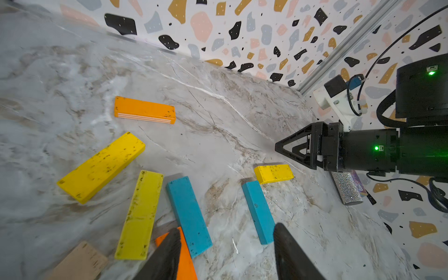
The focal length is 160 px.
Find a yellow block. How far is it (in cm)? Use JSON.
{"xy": [86, 180], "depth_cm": 16.9}
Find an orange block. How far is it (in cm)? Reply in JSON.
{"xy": [133, 109], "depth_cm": 23.8}
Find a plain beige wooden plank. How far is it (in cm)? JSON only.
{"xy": [84, 263], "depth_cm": 14.0}
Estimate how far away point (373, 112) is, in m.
0.50
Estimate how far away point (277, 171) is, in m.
0.31
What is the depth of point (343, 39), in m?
0.53
